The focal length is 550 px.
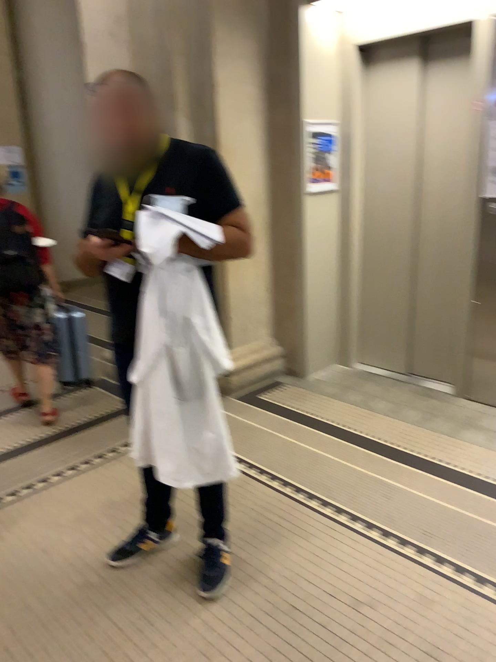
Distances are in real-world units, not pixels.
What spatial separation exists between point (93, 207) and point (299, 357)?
7.87 ft

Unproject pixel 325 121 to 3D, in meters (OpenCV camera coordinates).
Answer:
(0.51, -1.38, 3.67)

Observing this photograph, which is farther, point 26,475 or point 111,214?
point 26,475

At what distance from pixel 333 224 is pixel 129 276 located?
2.38 m

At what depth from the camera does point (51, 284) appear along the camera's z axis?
11.4ft

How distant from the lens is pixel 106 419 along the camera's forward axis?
347 cm

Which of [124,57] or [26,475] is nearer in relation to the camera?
[26,475]

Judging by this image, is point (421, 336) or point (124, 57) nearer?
point (124, 57)

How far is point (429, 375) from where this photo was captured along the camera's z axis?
3.87 m

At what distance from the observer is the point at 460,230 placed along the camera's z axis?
137 inches

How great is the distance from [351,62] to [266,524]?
2.94 metres

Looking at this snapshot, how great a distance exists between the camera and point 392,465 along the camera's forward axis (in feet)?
9.22

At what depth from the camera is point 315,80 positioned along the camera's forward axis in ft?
11.8

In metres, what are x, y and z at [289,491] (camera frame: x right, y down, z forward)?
(0.19, 0.77, 2.62)

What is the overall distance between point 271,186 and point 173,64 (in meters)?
0.95

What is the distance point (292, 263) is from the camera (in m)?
3.82

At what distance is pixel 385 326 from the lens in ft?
13.2

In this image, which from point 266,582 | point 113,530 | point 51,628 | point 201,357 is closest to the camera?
point 201,357

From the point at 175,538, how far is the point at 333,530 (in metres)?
0.66

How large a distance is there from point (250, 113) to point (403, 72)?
99cm

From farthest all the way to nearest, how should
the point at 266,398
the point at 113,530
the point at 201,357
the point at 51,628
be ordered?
the point at 266,398
the point at 113,530
the point at 51,628
the point at 201,357

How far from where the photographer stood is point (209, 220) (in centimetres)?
178

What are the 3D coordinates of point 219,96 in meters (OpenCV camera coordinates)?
(-0.18, -1.42, 3.35)
